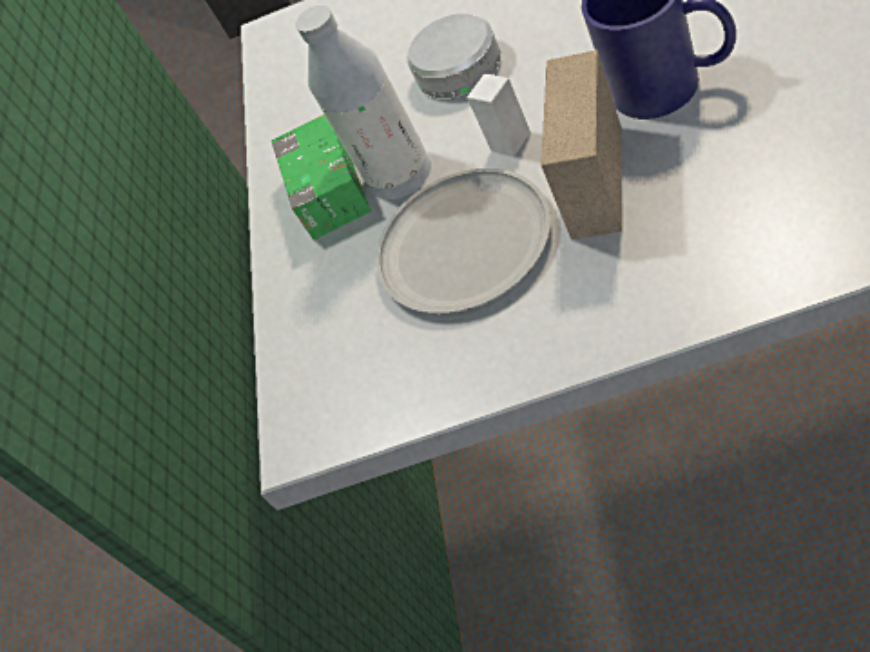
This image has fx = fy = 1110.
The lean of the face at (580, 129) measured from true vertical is 90 deg.
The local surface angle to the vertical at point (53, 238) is 0 deg.
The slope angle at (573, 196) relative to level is 90 deg.
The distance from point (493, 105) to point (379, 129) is 4 in.
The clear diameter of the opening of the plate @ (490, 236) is 6 in.
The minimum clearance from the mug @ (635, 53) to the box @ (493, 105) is 3 in.
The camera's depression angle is 48 deg.
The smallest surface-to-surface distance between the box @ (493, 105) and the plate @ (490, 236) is 1 in.
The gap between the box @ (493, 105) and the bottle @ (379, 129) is 2 in.
